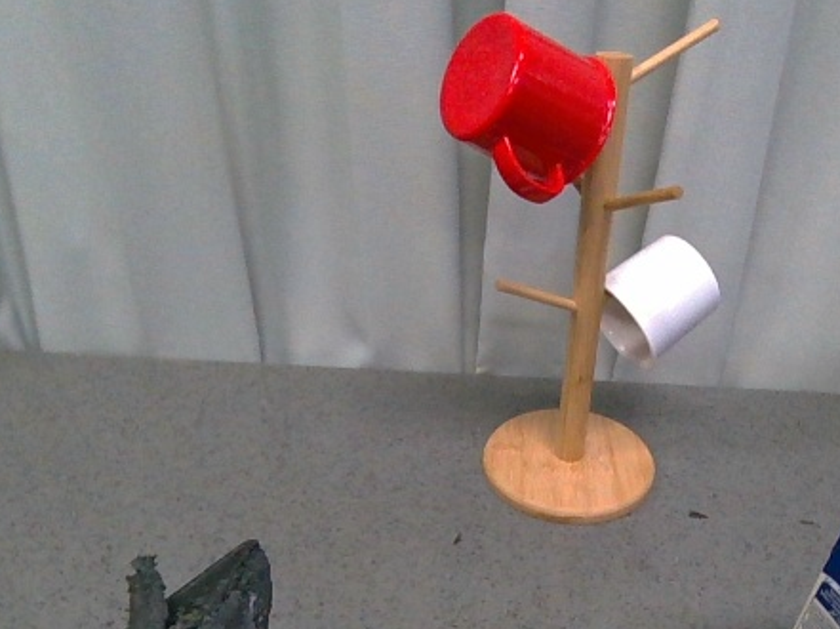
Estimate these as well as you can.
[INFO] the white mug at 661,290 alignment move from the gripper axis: Right by 3.5 inches and down by 4.0 inches
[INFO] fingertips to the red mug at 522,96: Left by 0.1 inches, up by 0.9 inches and forward by 12.7 inches
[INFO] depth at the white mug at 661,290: 19.5 inches
